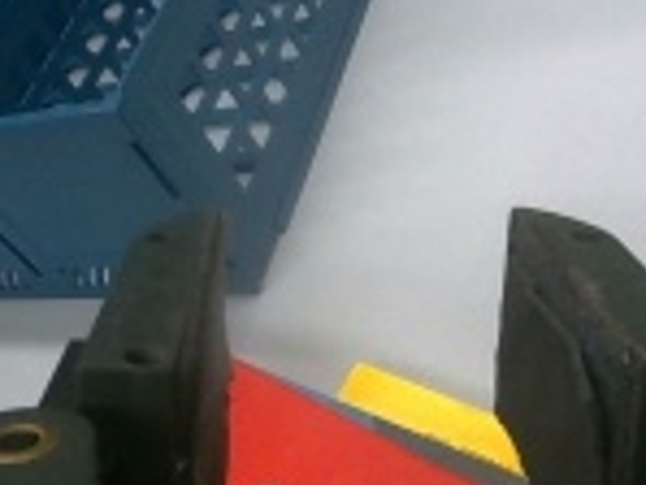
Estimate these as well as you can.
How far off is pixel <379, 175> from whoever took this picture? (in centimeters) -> roughly 32.1 cm
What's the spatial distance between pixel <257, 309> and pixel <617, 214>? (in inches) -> roughly 4.5 in
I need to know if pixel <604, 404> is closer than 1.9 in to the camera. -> no
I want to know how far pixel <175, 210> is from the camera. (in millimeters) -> roughly 279 mm
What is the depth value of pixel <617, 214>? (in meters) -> roughly 0.273 m
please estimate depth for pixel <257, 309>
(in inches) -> roughly 12.0 in
